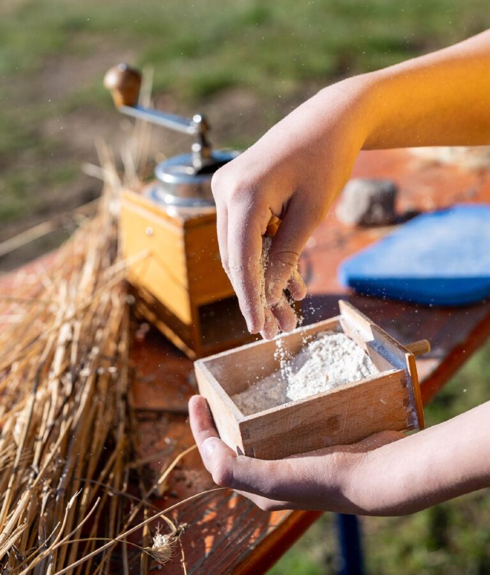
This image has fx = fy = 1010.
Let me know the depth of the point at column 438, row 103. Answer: ~634 millimetres
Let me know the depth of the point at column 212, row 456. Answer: ~544 millimetres
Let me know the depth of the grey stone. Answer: ~908 millimetres
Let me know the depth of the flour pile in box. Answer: ~586 millimetres
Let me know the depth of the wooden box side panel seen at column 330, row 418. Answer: ~545 millimetres
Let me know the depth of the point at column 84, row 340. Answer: ~735 millimetres
